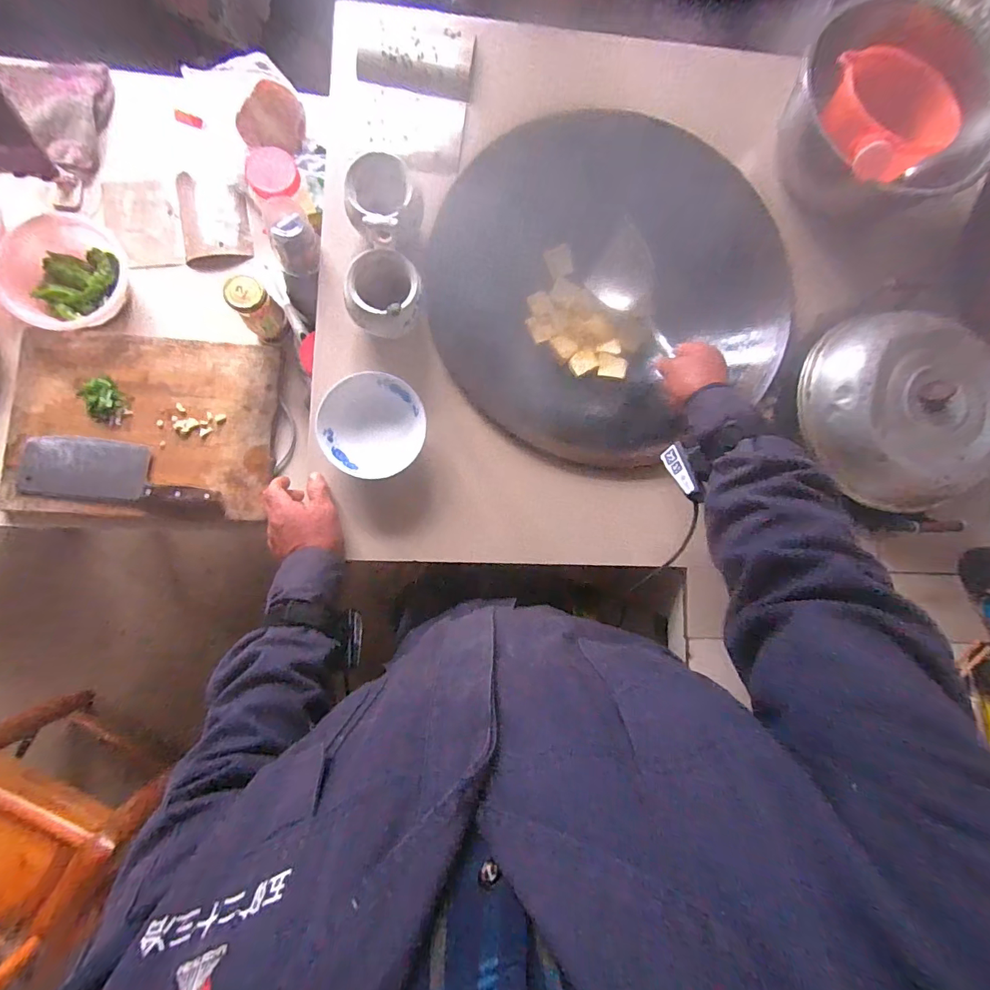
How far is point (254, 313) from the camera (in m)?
0.669
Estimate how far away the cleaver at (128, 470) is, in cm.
69.8
